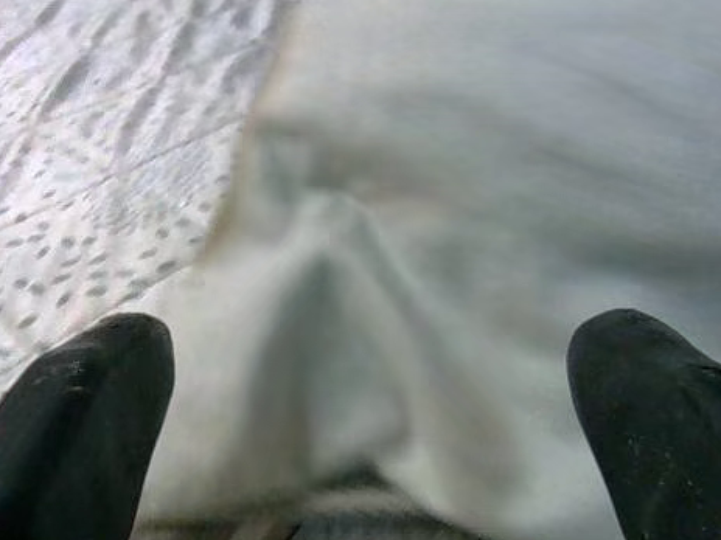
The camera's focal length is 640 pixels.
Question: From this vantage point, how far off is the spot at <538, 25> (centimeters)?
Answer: Depth: 15.3 cm.

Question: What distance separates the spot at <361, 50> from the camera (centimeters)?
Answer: Roughly 17.3 cm.

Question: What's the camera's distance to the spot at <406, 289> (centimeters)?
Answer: About 17.2 cm from the camera.

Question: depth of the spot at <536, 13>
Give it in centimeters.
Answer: 15.4 cm or so.

